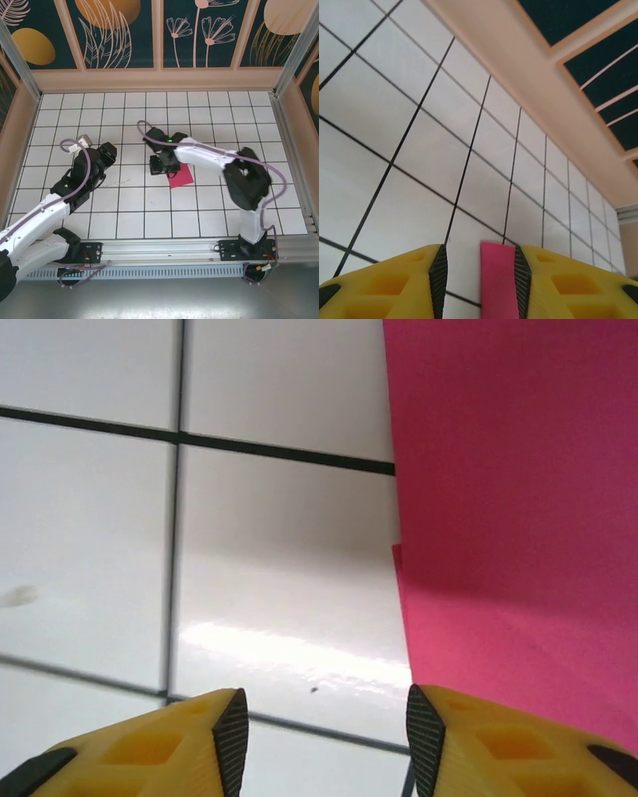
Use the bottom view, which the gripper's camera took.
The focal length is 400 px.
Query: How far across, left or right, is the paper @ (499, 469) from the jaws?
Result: 0.052 m to the right
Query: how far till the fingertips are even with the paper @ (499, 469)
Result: about 0.050 m
